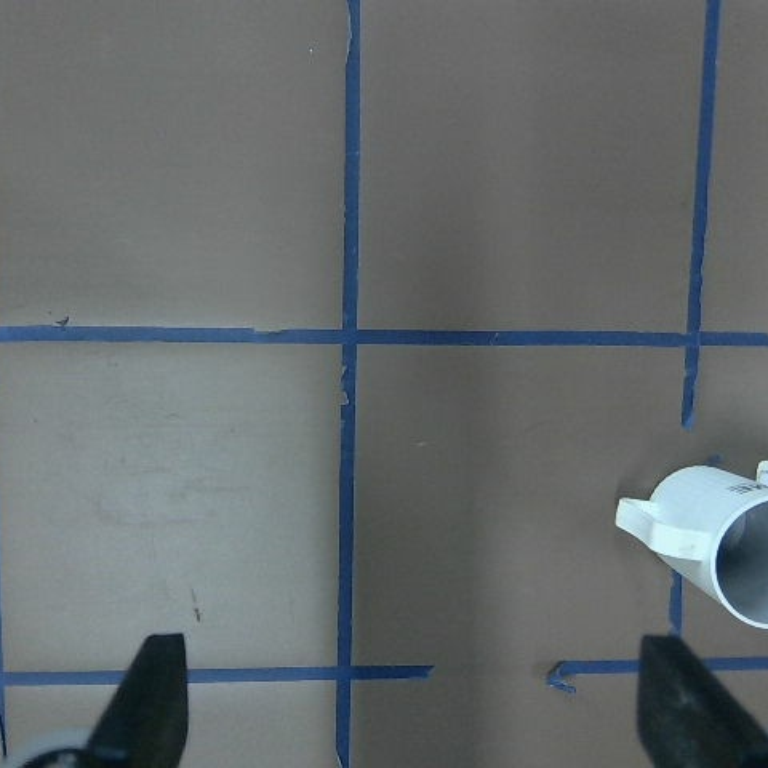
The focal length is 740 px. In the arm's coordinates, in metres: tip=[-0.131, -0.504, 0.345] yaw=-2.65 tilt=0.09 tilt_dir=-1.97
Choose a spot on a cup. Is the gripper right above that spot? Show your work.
Cup: at (759, 548)
Spot straight below the gripper: (336, 443)
Offset right in the picture ≈ 0.287 m
Offset up in the picture ≈ -0.078 m
Picture right, in the arm's axes = (cos(yaw), sin(yaw)) = (cos(-2.65), sin(-2.65)) = (-0.882, -0.472)
Picture up, in the arm's axes = (-sin(yaw), cos(yaw)) = (0.472, -0.882)
Move = offset right × picture right + offset up × picture up = 0.287 × (-0.882, -0.472) + (-0.078) × (0.472, -0.882) = (-0.290, -0.067) m
Goal = tip + move = (-0.131, -0.504) + (-0.290, -0.067) = (-0.421, -0.571) m
Length of the move = √((-0.290)² + (-0.067)²) = 0.298 m
Lined up (within 0.02 m)? 0.298 ≥ 0.02, so no
